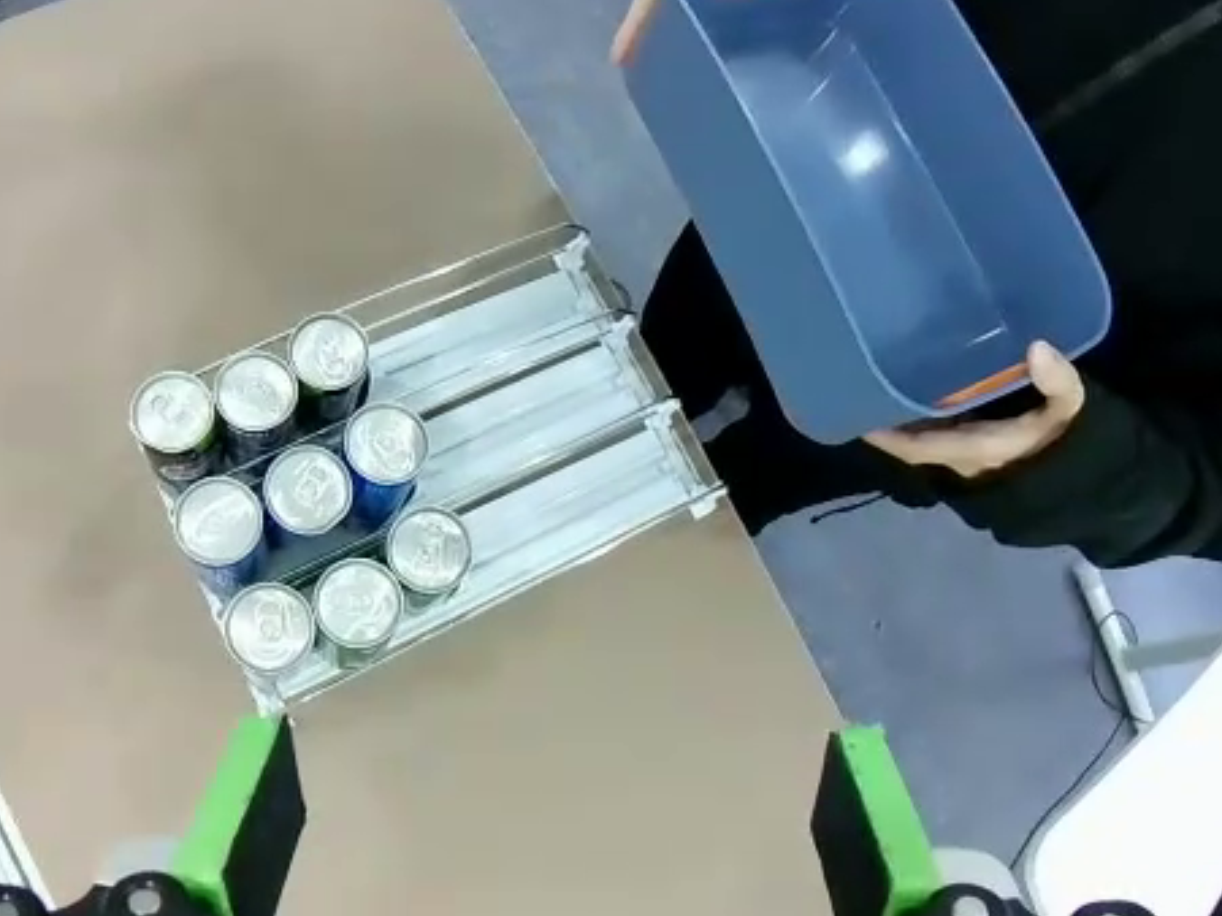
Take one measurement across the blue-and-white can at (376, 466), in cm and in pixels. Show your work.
Real span ~ 4.5 cm
Endpoints: (348, 466), (424, 466)
Span in pixels = 424 - 348 = 76 px
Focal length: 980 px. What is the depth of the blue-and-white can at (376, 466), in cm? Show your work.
Depth = focal length * real span / span in pixels = 980 * 4.5 / 76 = 58.0 cm
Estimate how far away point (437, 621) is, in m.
0.689
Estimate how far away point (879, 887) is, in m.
0.103
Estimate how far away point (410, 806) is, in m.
0.656
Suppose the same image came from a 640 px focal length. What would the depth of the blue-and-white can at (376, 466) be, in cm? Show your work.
Depth = focal length * real span / span in pixels = 640 * 4.5 / 76 = 37.9 cm
